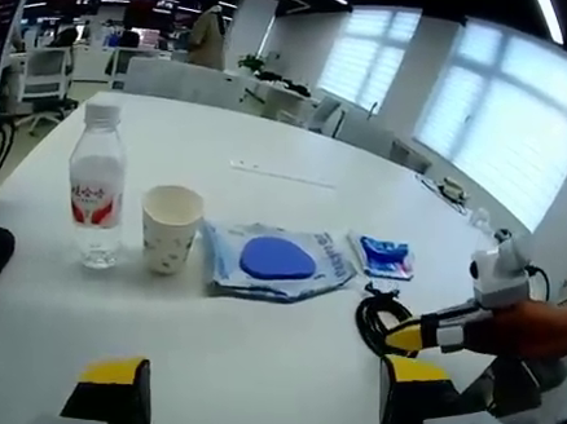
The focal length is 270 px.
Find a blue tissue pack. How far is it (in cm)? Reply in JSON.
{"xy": [262, 263], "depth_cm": 34.2}
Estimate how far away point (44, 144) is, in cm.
40.5
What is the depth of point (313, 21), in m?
4.182
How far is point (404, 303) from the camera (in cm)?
40.3
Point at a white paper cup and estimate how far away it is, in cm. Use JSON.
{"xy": [172, 208], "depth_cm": 25.9}
